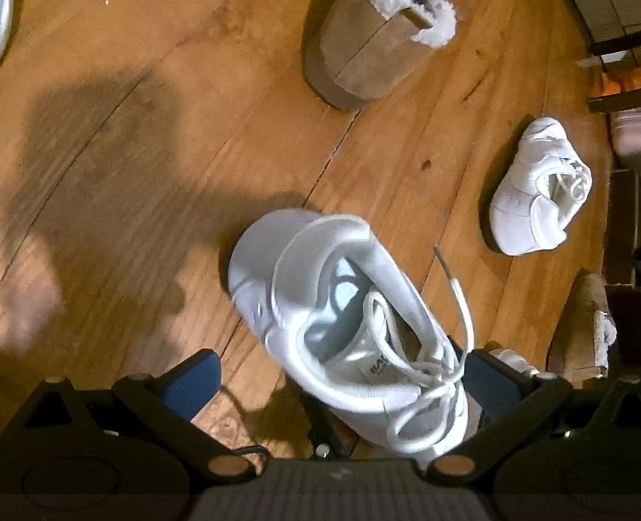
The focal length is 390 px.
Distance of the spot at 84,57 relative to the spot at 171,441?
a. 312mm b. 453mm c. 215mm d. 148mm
c
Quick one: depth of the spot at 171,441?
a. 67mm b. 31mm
a
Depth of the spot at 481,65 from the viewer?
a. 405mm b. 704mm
a
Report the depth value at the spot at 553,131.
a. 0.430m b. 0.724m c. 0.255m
a
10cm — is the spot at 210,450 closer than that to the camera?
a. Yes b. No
a
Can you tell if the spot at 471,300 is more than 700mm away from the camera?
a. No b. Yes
a
